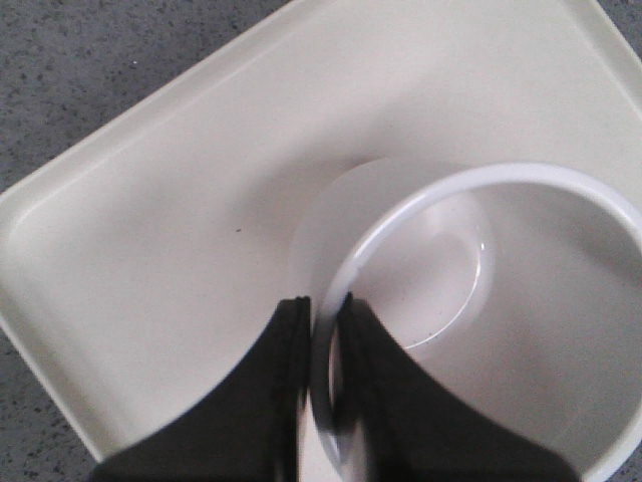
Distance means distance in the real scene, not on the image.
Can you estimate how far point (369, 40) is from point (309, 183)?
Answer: 7 cm
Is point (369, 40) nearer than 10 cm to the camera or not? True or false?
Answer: false
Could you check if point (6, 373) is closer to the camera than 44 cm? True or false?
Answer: true
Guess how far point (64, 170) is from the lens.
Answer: 21 cm
